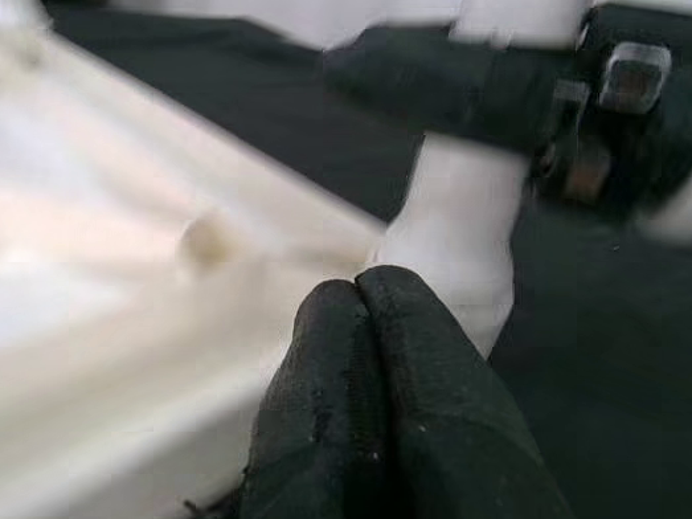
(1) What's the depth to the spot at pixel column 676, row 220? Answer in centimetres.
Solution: 14.3
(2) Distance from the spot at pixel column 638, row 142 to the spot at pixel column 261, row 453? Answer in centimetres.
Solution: 12.4
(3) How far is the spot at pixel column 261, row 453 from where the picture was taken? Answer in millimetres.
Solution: 61
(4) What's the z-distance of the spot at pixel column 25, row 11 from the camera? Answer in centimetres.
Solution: 41.5
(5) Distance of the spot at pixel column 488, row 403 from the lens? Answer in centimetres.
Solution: 6.3
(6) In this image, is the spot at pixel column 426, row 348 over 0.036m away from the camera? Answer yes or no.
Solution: Yes
